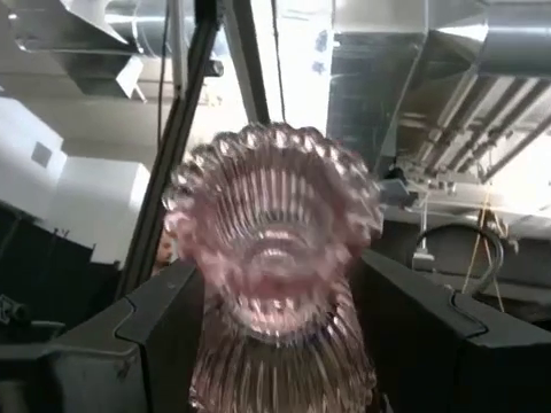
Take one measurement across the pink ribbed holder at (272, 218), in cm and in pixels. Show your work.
Physical size ≈ 5.2 cm
Opposite edges: (218, 289), (321, 135)
Size in pixels = √((321 - 218)² + (289 - 135)²) = 185 px
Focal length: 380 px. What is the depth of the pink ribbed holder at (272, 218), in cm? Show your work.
Depth = focal length · physical size / size in pixels = 380 · 5.2 / 185 = 10.7 cm
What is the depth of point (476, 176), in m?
2.890
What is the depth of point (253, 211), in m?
0.108
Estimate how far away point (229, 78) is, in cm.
227.7
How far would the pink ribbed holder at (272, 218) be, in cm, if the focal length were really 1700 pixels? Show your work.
Depth = focal length · physical size / size in pixels = 1700 · 5.2 / 185 = 47.8 cm
